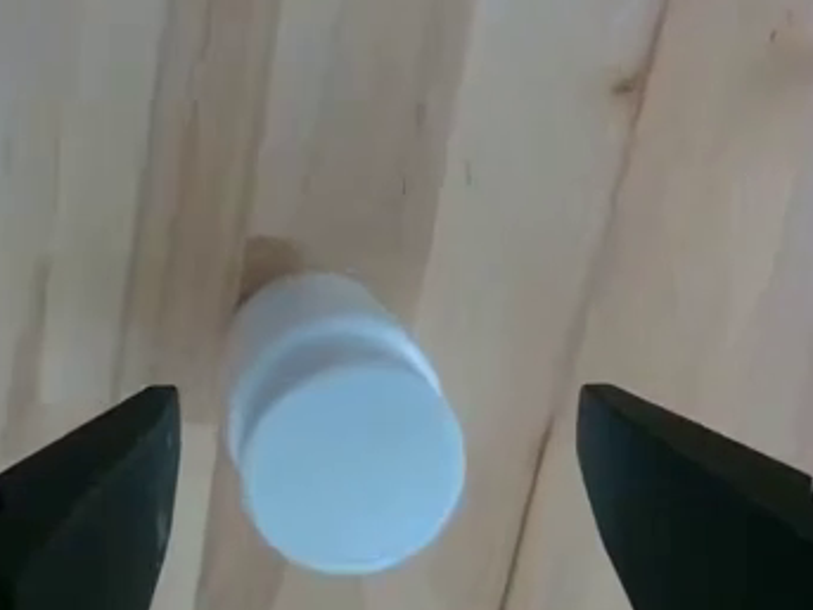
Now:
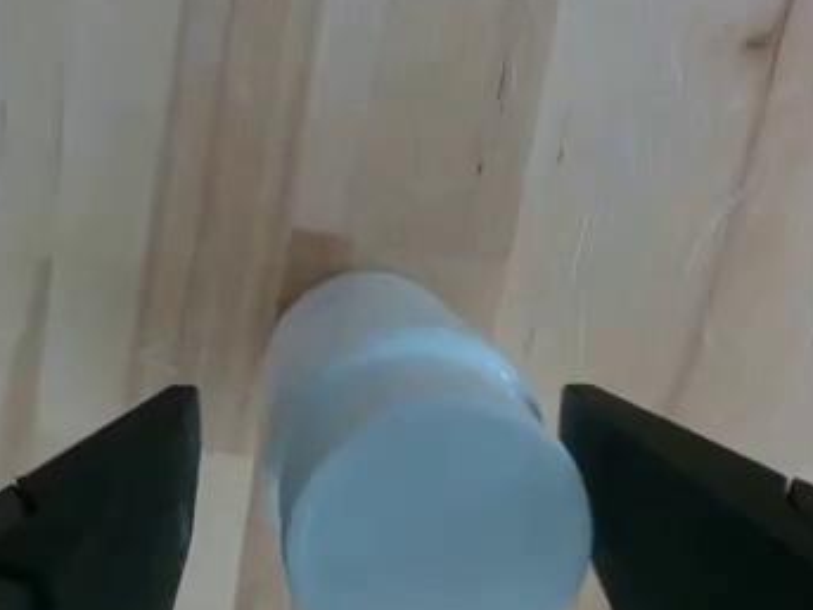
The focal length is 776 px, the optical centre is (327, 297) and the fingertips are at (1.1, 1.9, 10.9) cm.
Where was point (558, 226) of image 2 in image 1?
[467, 235]
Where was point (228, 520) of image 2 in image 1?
[197, 480]
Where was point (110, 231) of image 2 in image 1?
[99, 237]
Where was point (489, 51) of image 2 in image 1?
[410, 84]
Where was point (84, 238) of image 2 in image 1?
[77, 243]
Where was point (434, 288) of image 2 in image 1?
[367, 284]
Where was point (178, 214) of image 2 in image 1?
[156, 224]
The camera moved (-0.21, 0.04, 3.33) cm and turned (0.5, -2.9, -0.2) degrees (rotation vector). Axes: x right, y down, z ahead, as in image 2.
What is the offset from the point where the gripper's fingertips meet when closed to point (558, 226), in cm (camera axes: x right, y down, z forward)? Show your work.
In image 1: (467, 235)
Lens distortion: small
Without the rotation = (467, 235) rotated by (-0.5, 2.9, 0.2) degrees = (508, 242)
Shift in x = 508 - 558 = -50 px
Pixels from centre = 508 - 327 = 181 px
Depth = (focal length * move right - pixels from centre * move ahead) / shift = (776 * (-0.21) - 181 * 3.33) / (-50) = (-162.96 - 602.73) / (-50) = -765.69 / (-50) = 15.3 cm
Right of the camera = (x - centre x) * depth / focal length = (558 - 327) * 15.3 / 776 = 4.6 cm
Down from the camera = (y - centre y) * depth / focal length = (226 - 297) * 15.3 / 776 = -1.4 cm
Offset = (right, down, depth) - fingertips = (4.6, -1.4, 15.3) - (1.1, 1.9, 10.9) = (3.5, -3.3, 4.4) cm
If I closed now, would that point be between the fingertips? no
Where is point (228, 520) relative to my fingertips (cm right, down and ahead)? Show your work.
In image 1: (197, 480)
Lens distortion: small
Without the rotation = (197, 480) rotated by (-0.5, 2.9, 0.2) degrees = (236, 485)
Shift in y = 485 - 520 = -35 px
Pixels from centre = 485 - 297 = 188 px
Depth = (focal length * move down - pixels from centre * move ahead) / shift = (776 * 0.04 - 188 * 3.33) / (-35) = (31.04 - 626.04) / (-35) = -595 / (-35) = 17.0 cm
Right of the camera = (x - centre x) * depth / focal length = (228 - 327) * 17.0 / 776 = -2.2 cm
Down from the camera = (y - centre y) * depth / focal length = (520 - 297) * 17.0 / 776 = 4.9 cm
Offset = (right, down, depth) - fingertips = (-2.2, 4.9, 17.0) - (1.1, 1.9, 10.9) = (-3.3, 3.0, 6.1) cm
If I closed now, would that point be between the fingertips? no
